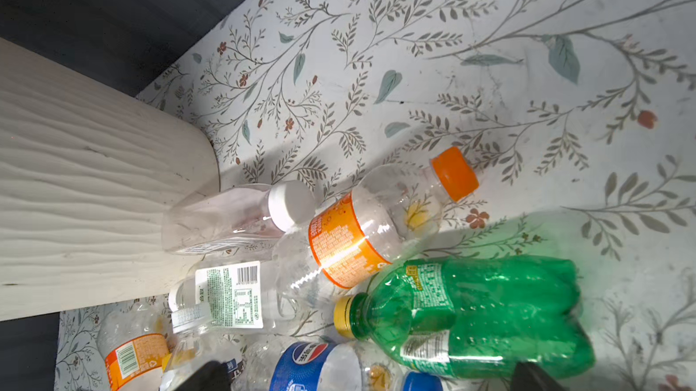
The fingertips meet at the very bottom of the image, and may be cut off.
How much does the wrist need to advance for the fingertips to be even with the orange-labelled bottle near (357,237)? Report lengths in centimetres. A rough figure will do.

11 cm more.

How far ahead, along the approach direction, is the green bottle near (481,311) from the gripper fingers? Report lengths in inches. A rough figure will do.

Close to 3 in.

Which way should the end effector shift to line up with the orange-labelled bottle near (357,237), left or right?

Easy: left.

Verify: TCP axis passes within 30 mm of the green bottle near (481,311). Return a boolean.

false

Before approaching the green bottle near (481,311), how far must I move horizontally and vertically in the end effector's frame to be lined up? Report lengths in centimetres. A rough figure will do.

The gripper should go 6 cm right and 4 cm down.

